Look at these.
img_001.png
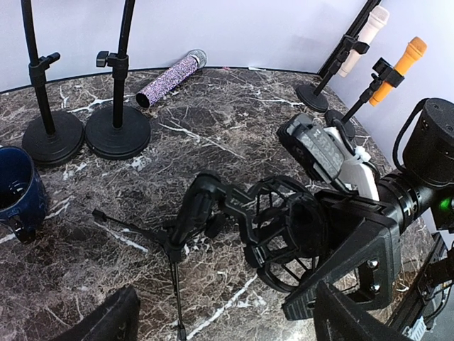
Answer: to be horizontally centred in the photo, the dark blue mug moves right.
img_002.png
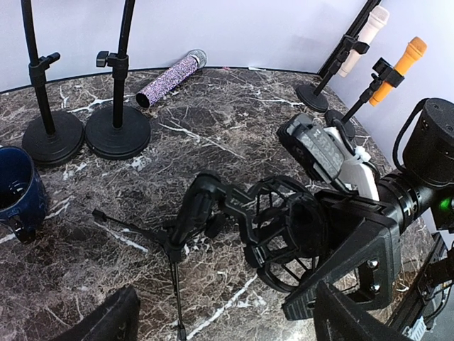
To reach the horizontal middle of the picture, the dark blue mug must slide right.
